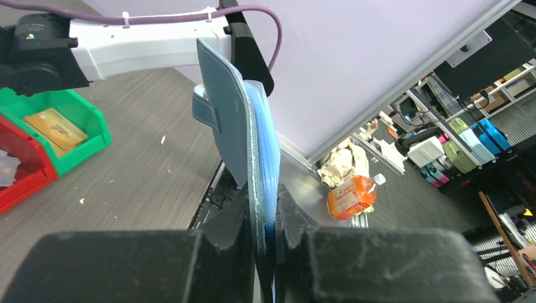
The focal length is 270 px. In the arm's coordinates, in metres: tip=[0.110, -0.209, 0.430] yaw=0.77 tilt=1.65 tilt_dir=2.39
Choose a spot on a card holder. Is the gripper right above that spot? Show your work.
Card holder: pixel (253, 138)
Going straight down, the gripper lands: below the picture
Error right in the picture ≈ -0.027 m
Error up in the picture ≈ -0.008 m, after correcting for the viewing angle (in raw pixels, the point is above the landing spot)
Picture right, in the arm's axes = (cos(yaw), sin(yaw)) = (cos(0.77), sin(0.77)) = (0.718, 0.696)
Picture up, in the arm's axes = (-sin(yaw), cos(yaw)) = (-0.696, 0.718)
Move = error right × picture right + error up × picture up = -0.027 × (0.718, 0.696) + (-0.008) × (-0.696, 0.718) = (-0.014, -0.025) m
Goal = tip + move = (0.110, -0.209) + (-0.014, -0.025) = (0.096, -0.234) m
Distance to move = √((-0.014)² + (-0.025)²) = 0.029 m
Lined up (within 0.02 m)? 0.029 ≥ 0.02, so no
